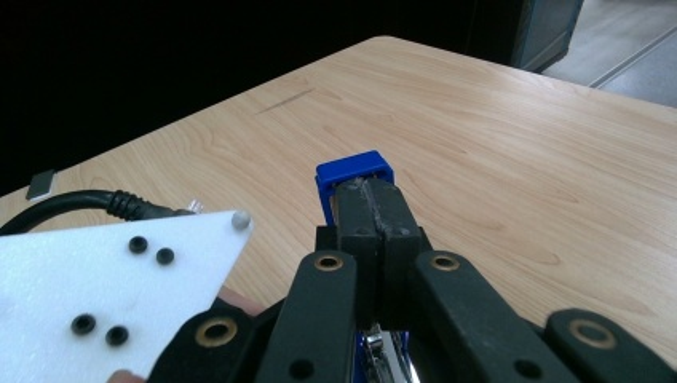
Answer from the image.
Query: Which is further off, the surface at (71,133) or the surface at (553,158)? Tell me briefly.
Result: I think the surface at (71,133).
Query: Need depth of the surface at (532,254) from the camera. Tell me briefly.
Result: It's roughly 234 mm from the lens.
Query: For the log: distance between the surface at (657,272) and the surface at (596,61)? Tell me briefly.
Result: 1956 mm
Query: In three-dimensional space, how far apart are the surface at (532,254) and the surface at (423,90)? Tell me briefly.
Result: About 252 mm, straight-line.
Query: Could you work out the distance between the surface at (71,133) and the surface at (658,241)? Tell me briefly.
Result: About 785 mm.
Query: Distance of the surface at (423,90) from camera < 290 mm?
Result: no
